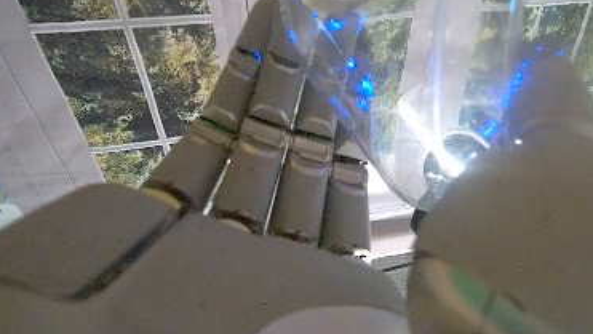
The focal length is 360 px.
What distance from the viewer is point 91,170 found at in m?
0.69

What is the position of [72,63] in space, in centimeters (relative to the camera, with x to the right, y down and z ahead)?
(-31.5, -14.0, 56.7)

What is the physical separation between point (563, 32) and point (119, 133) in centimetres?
85.9

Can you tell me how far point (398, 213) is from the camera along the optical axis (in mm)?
874

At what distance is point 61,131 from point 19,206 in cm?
17.9

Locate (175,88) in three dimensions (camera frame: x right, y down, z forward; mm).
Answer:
(-190, -119, 613)

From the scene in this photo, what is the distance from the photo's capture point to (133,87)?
60.2 centimetres

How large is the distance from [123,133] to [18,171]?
0.582 feet

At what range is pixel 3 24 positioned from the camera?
524mm

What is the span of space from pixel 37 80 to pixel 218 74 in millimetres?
246

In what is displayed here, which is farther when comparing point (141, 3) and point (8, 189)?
point (8, 189)

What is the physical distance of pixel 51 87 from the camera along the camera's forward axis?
0.58m

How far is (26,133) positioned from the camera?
0.62 metres

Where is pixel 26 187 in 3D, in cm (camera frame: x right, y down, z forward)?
(-44.8, 3.0, 68.8)

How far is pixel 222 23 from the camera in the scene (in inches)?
21.97

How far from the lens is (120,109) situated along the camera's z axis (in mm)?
623

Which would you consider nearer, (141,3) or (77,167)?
(141,3)

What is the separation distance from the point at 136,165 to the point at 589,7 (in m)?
0.92

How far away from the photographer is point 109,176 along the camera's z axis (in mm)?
699

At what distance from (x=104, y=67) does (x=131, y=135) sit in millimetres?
115
